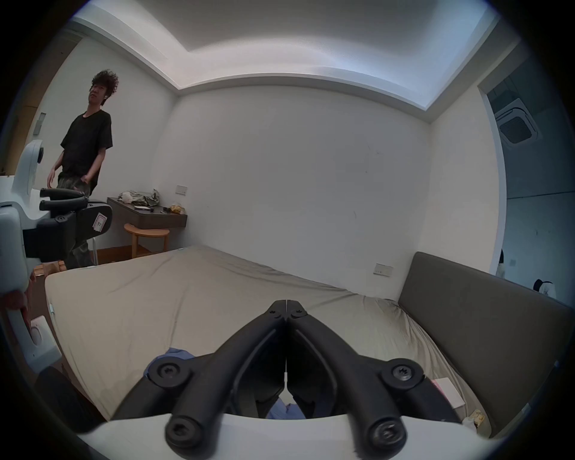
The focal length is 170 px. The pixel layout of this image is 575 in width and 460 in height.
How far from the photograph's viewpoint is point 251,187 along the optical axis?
1.492 m

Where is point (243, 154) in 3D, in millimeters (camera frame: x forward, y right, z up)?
(1492, -423, 731)

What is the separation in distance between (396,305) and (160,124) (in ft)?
11.356

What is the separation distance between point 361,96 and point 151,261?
2.290m

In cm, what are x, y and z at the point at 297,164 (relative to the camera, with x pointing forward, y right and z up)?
(141.2, 8.9, 57.4)

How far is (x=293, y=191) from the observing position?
1.429m

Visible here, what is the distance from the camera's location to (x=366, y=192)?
4.342ft

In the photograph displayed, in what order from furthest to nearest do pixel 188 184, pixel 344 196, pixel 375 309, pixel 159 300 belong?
pixel 188 184
pixel 344 196
pixel 375 309
pixel 159 300

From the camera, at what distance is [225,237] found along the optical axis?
155.9 centimetres

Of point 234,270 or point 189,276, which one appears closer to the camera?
point 189,276

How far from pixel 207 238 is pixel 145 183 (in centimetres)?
134.8

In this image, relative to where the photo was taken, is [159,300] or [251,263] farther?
[251,263]

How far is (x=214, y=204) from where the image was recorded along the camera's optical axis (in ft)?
5.140

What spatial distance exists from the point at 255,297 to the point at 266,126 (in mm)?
1486

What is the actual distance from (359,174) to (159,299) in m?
1.622

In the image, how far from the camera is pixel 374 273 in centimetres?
133.5

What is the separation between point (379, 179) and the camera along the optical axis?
1296 millimetres

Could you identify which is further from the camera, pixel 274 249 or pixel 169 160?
pixel 169 160

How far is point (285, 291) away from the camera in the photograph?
1.106 m

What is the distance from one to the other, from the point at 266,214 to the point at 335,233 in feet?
2.009

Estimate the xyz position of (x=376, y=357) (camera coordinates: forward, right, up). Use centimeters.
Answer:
(56.3, 40.5, -58.1)

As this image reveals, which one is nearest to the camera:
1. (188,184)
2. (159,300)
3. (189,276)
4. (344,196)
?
(159,300)

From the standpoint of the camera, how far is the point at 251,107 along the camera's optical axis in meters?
1.459
